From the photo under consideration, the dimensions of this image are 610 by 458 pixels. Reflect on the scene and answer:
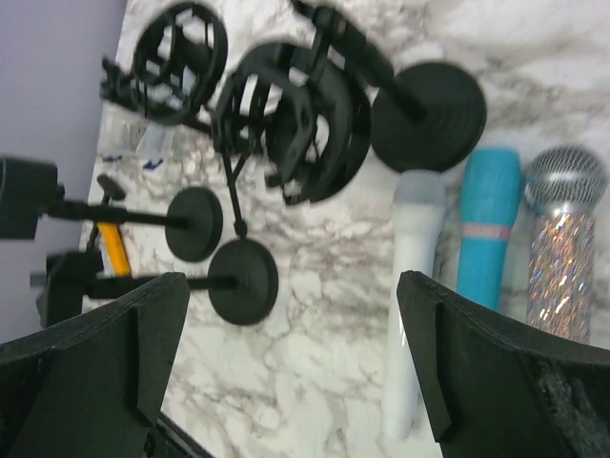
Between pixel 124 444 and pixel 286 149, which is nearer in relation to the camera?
pixel 124 444

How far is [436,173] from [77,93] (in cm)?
69.9

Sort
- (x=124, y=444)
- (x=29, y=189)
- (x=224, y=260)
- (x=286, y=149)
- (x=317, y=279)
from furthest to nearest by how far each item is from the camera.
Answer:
1. (x=224, y=260)
2. (x=317, y=279)
3. (x=29, y=189)
4. (x=286, y=149)
5. (x=124, y=444)

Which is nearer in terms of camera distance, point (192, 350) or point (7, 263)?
point (192, 350)

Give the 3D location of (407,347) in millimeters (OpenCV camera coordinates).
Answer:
(88, 102, 328)

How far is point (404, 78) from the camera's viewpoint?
358 millimetres

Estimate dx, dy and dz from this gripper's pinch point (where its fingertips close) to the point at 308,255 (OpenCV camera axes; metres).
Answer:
(0.007, 0.007, 0.272)

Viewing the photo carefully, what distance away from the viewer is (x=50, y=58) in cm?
66.4

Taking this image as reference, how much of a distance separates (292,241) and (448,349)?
0.342 m

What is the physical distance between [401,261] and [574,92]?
0.190 meters

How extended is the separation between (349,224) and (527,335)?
31.6 centimetres

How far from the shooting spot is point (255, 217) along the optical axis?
47.1 centimetres

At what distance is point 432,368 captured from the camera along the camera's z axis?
11.1cm

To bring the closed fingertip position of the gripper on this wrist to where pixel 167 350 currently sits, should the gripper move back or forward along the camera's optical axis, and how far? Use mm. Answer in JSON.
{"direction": "back", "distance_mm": 22}

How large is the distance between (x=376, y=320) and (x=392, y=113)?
20.2 cm

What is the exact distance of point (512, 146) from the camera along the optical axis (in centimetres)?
31.3

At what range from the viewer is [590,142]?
0.928 feet

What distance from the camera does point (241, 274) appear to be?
1.497 ft

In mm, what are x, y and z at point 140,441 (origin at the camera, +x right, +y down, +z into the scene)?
(-48, 61, 107)

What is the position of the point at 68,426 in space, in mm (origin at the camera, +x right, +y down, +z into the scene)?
(-49, 40, 75)

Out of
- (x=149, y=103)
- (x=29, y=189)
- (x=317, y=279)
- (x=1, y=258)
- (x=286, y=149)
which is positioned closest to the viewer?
(x=286, y=149)

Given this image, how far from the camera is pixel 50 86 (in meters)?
0.673

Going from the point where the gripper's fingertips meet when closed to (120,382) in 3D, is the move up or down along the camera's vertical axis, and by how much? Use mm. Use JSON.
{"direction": "down", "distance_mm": 19}

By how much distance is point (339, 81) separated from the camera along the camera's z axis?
0.655ft

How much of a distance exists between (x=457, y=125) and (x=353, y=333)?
22.2 cm

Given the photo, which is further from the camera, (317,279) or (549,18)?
(317,279)

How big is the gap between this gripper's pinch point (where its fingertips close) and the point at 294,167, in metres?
0.076
